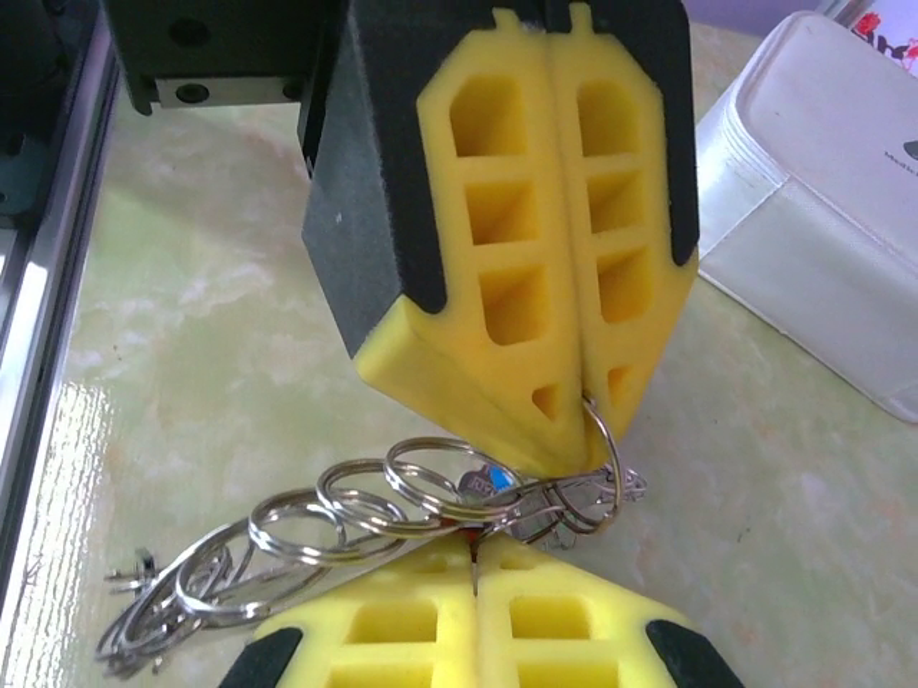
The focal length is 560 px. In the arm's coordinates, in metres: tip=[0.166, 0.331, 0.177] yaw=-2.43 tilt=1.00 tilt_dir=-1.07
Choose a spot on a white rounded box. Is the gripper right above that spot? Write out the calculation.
White rounded box: pixel (808, 144)
Going straight down, the gripper lands at: (351, 632)
Error right in the image: about 0.240 m
Error up in the image: about 0.260 m
Image right, in the arm's axes = (cos(yaw), sin(yaw)) = (cos(-2.43), sin(-2.43)) = (-0.757, -0.653)
Image up, in the arm's axes = (-sin(yaw), cos(yaw)) = (0.653, -0.757)
Move = error right * image right + error up * image up = 0.240 * (-0.757, -0.653) + 0.260 * (0.653, -0.757) = (-0.012, -0.354) m
Target = tip + move = (0.166, 0.331) + (-0.012, -0.354) = (0.154, -0.023) m
Length of the move = sqrt((-0.012)^2 + (-0.354)^2) = 0.354 m
Lined up (within 0.02 m)? 0.354 >= 0.02, so no
